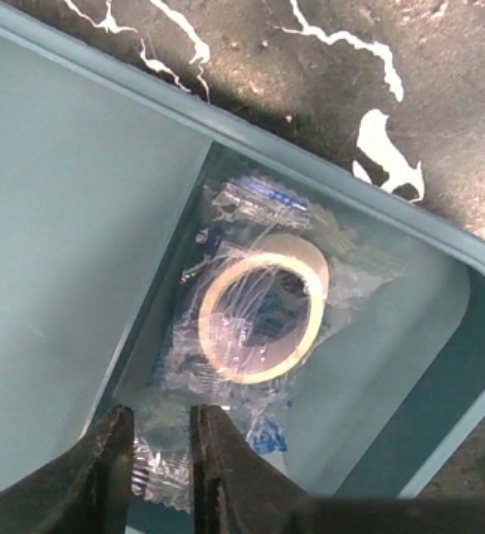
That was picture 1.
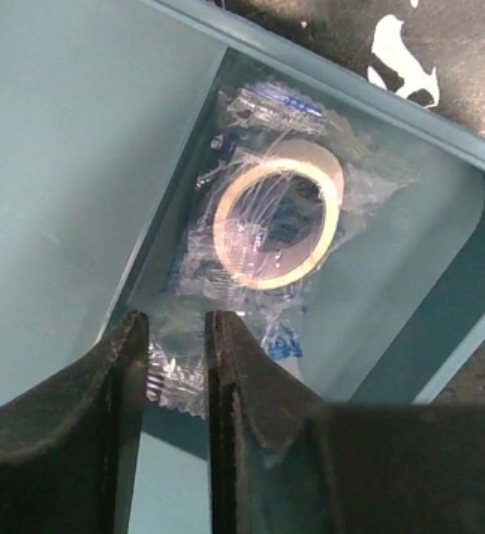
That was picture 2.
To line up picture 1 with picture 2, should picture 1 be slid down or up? Up
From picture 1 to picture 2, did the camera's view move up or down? Down
